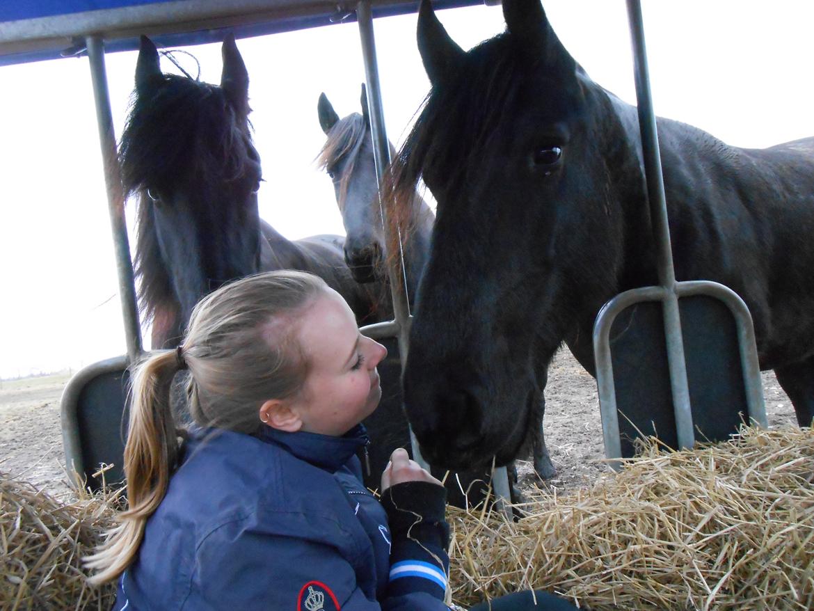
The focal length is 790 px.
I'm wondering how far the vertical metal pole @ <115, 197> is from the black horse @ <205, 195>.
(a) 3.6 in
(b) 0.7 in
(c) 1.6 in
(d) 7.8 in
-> d
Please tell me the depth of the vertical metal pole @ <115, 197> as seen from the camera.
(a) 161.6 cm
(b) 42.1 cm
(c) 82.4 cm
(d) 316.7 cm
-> a
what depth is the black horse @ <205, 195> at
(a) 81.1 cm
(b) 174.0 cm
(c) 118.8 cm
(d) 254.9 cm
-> b
